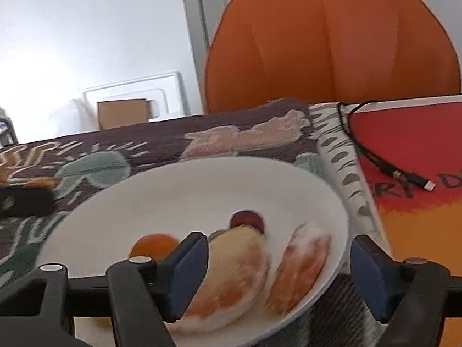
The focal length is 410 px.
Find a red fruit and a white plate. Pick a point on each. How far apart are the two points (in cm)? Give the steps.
Red fruit: at (244, 215), depth: about 28.0 cm
White plate: at (195, 196), depth: about 32.0 cm
Gap across the image: about 4.2 cm
Depth gap = 32.0 - 28.0 = 4.0 cm
Distance = sqrt(gap across the image^2 + depth gap^2) = sqrt(4.2^2 + 4.0^2) = 5.8 cm
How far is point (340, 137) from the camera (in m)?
0.412
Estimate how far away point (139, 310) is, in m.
0.071
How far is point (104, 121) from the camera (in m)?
1.705
